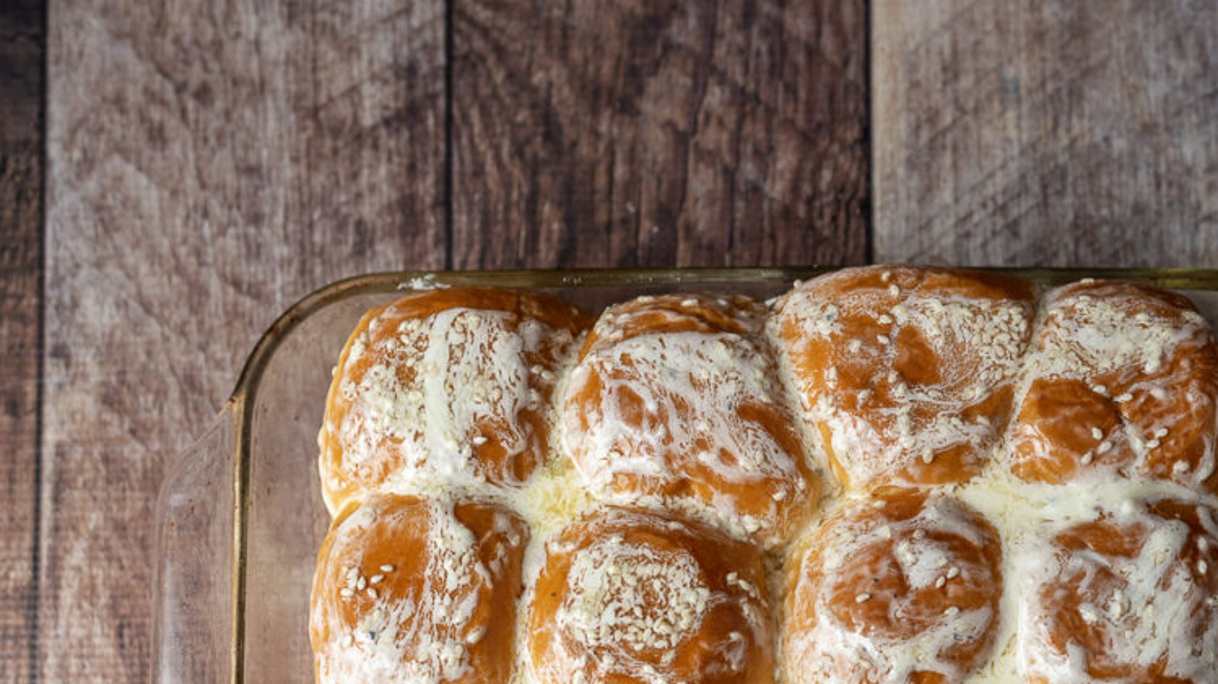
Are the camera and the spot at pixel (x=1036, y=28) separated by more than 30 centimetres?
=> Yes
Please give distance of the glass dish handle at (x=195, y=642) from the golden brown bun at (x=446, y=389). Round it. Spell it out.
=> Eleven centimetres
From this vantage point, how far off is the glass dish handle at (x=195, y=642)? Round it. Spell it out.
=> Fifty-two centimetres
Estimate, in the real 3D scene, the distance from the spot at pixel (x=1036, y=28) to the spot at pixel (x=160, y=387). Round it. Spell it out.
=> Thirty-two centimetres
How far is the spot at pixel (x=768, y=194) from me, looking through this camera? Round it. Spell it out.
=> Fifty-eight centimetres
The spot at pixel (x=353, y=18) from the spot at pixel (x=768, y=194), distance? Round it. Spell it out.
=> Sixteen centimetres
